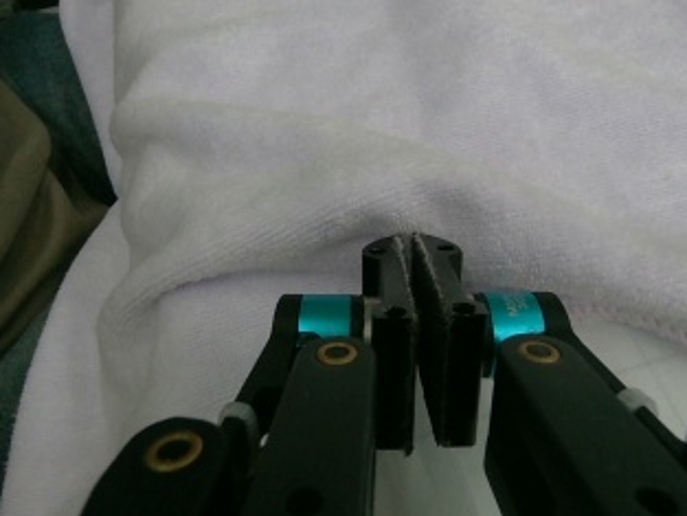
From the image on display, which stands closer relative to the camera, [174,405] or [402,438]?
[402,438]

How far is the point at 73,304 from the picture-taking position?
0.709 feet

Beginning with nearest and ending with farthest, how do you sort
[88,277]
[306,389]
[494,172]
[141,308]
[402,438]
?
[306,389], [402,438], [494,172], [141,308], [88,277]

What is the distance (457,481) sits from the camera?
0.400 feet

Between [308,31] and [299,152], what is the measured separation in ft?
0.209

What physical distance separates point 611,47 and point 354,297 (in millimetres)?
157

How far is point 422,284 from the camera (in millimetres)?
97

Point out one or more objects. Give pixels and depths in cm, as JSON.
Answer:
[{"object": "towel", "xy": [552, 128], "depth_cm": 16.5}]

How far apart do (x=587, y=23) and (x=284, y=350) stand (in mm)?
180

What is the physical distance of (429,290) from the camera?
9.1 cm

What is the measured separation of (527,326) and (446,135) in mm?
99

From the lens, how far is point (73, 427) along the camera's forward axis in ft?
0.620

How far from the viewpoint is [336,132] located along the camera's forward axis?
159mm

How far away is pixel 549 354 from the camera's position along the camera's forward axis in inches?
2.78

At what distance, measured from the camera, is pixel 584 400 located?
0.196 ft

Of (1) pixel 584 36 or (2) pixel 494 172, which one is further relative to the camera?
(1) pixel 584 36

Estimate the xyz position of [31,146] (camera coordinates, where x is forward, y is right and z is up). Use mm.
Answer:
(253, -163, 59)

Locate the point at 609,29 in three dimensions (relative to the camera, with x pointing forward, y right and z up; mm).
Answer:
(180, 103, 88)
